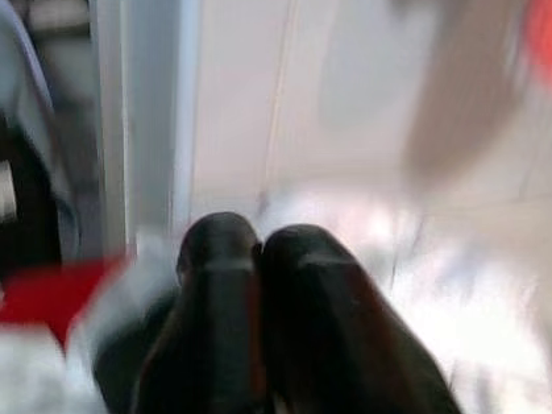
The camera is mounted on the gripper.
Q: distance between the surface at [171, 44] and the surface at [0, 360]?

about 190 millimeters

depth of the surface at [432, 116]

about 401 millimeters

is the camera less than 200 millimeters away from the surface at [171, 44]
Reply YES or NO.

NO

